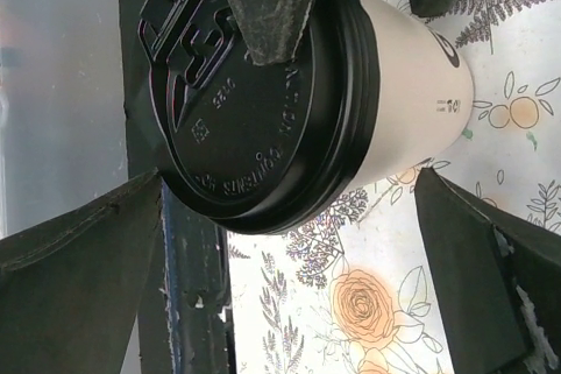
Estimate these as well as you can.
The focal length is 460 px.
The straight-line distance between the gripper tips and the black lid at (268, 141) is 35 millimetres.
